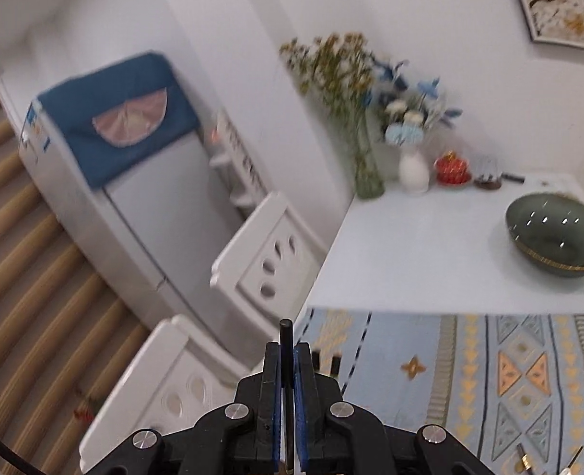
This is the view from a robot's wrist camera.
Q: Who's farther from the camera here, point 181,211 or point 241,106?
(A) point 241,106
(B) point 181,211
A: (B)
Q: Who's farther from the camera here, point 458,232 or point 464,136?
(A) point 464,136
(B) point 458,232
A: (A)
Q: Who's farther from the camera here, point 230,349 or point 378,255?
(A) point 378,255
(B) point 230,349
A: (B)
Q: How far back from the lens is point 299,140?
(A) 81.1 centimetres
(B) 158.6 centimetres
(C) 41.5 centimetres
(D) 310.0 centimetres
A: (A)
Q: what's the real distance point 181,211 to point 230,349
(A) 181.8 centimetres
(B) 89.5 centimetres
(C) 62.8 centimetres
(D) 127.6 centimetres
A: (C)
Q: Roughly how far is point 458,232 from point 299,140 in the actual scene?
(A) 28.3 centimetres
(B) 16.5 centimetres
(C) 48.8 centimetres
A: (C)
